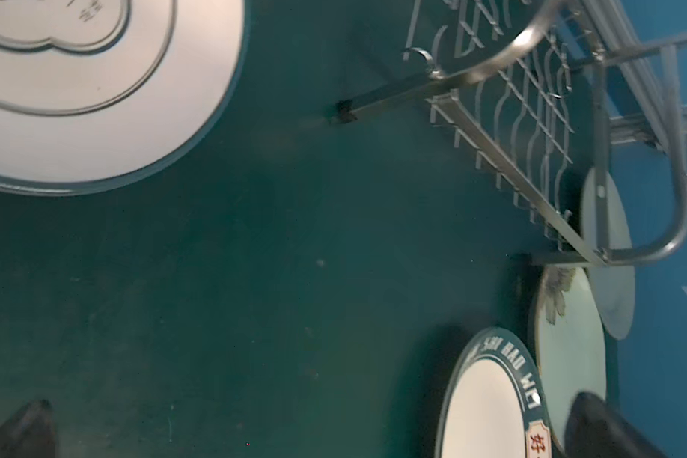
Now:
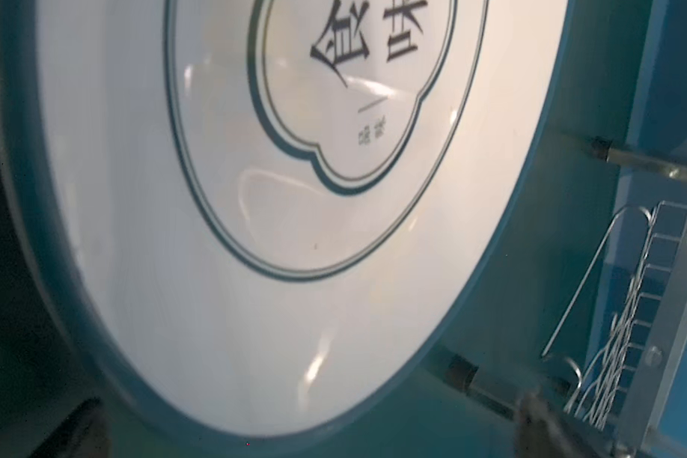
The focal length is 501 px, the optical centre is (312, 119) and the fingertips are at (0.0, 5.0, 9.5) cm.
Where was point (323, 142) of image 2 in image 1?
[54, 34]
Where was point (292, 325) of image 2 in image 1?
[112, 129]
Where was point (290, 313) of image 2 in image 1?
[110, 126]
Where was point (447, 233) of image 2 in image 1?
[206, 34]
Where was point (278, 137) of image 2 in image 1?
[15, 48]
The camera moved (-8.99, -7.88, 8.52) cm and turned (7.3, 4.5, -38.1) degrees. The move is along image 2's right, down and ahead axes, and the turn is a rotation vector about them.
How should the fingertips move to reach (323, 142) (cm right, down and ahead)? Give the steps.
Match in image 1: (54, 34)
Lens distortion: small
With the camera's turn undone = (54, 34) rotated by (-7.3, -4.5, 38.1) degrees = (104, -61)
Parallax in x = 104 - 323 = -219 px
Pixels from centre = 104 - 312 = -208 px
Depth = (focal length * move right - pixels from centre * move ahead) / parallax = (501 * (-8.99) - (-208) * 8.52) / (-219) = (-4503.99 - (-1772.16)) / (-219) = -2731.83 / (-219) = 12.5 cm
Right of the camera = (x - centre x) * depth / focal length = (323 - 312) * 12.5 / 501 = 0.3 cm
Down from the camera = (y - centre y) * depth / focal length = (142 - 119) * 12.5 / 501 = 0.6 cm
Offset = (right, down, depth) - fingertips = (0.3, 0.6, 12.5) - (0.0, 5.0, 9.5) = (0.3, -4.4, 3.0) cm
Would the fingertips close on that exact spot? no
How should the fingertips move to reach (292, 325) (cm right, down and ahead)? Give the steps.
Match in image 1: (112, 129)
Lens distortion: small
With the camera's turn undone = (112, 129) rotated by (-7.3, -4.5, 38.1) degrees = (86, 47)
Parallax in y = 47 - 325 = -278 px
Pixels from centre = 47 - 119 = -72 px
Depth = (focal length * move down - pixels from centre * move ahead) / parallax = (501 * (-7.88) - (-72) * 8.52) / (-278) = (-3947.88 - (-613.44)) / (-278) = -3334.44 / (-278) = 12.0 cm
Right of the camera ≈ -0.5 cm
Down from the camera ≈ 4.6 cm
Offset = (right, down, depth) - fingertips = (-0.5, 4.6, 12.0) - (0.0, 5.0, 9.5) = (-0.5, -0.4, 2.5) cm
Would the fingertips close on that exact spot? no
